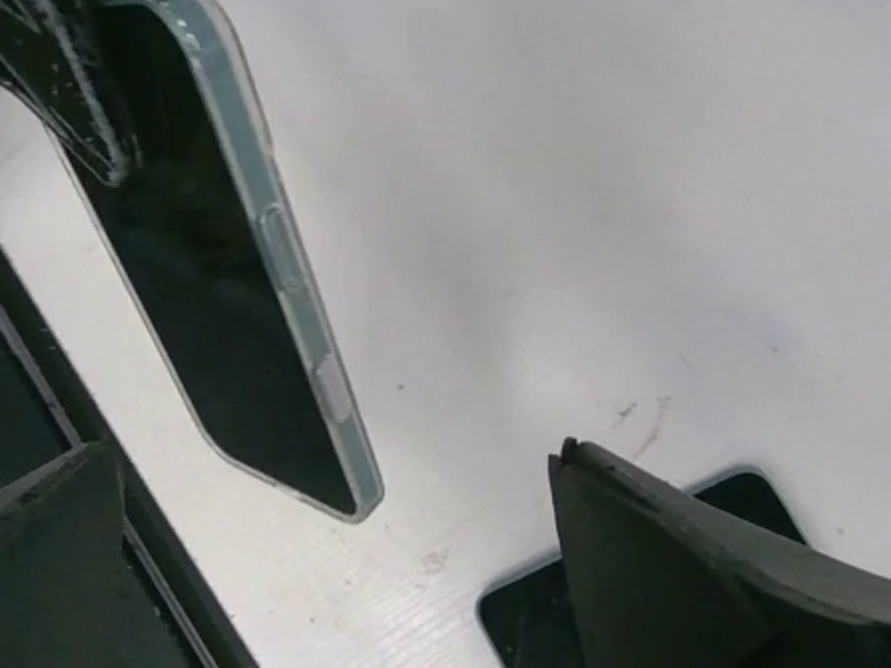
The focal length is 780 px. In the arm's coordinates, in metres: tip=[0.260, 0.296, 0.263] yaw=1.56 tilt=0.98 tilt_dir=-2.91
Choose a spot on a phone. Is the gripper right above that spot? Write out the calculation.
Phone: pixel (204, 234)
Going straight down, the gripper lands at: (510, 428)
Error right in the image ≈ -0.039 m
Error up in the image ≈ 0.050 m
Image right, in the arm's axes = (cos(yaw), sin(yaw)) = (cos(1.56), sin(1.56)) = (0.011, 1.000)
Image up, in the arm's axes = (-sin(yaw), cos(yaw)) = (-1.000, 0.011)
Move = error right * image right + error up * image up = -0.039 * (0.011, 1.000) + 0.050 * (-1.000, 0.011) = (-0.050, -0.038) m
Target = tip + move = (0.260, 0.296) + (-0.050, -0.038) = (0.210, 0.258) m
Distance to move = sqrt((-0.050)^2 + (-0.038)^2) = 0.063 m
Lined up (within 0.02 m)? 0.063 >= 0.02, so no
